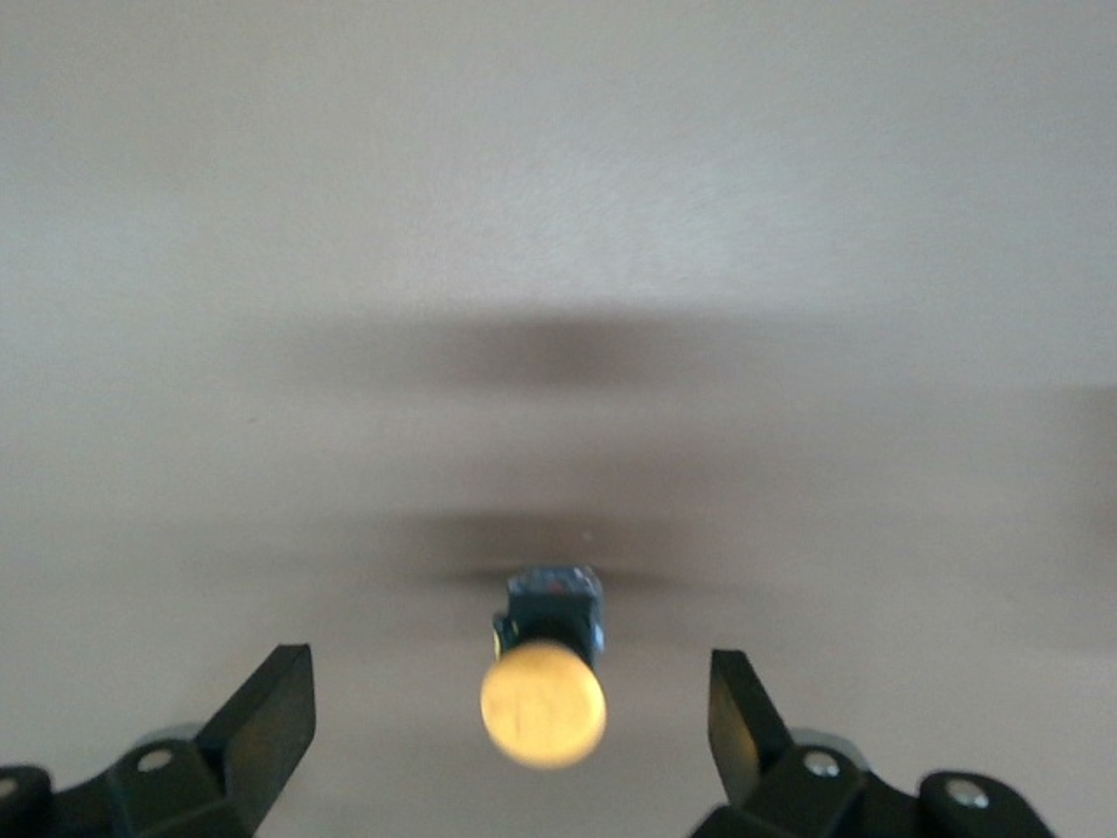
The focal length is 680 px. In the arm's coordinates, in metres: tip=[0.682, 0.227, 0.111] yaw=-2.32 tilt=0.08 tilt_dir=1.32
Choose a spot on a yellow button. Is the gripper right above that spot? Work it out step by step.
Yellow button: at (545, 702)
Where the gripper would land: (552, 524)
Offset right in the image ≈ 0.004 m
Offset up in the image ≈ -0.033 m
Image right, in the arm's axes = (cos(yaw), sin(yaw)) = (cos(-2.32), sin(-2.32)) = (-0.681, -0.732)
Image up, in the arm's axes = (-sin(yaw), cos(yaw)) = (0.732, -0.681)
Move = offset right × image right + offset up × image up = 0.004 × (-0.681, -0.732) + (-0.033) × (0.732, -0.681) = (-0.027, 0.020) m
Goal = tip + move = (0.682, 0.227) + (-0.027, 0.020) = (0.655, 0.247) m
Distance to move = √((-0.027)² + 0.020²) = 0.034 m
Lined up (within 0.02 m)? 0.034 ≥ 0.02, so no
